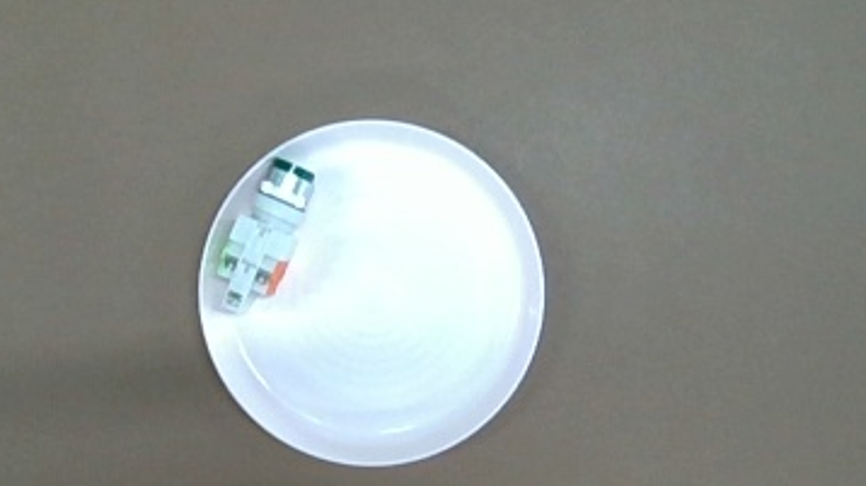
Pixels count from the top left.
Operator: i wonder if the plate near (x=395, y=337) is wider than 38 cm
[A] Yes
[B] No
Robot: B
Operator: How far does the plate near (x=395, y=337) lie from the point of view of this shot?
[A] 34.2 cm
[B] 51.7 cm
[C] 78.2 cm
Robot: B
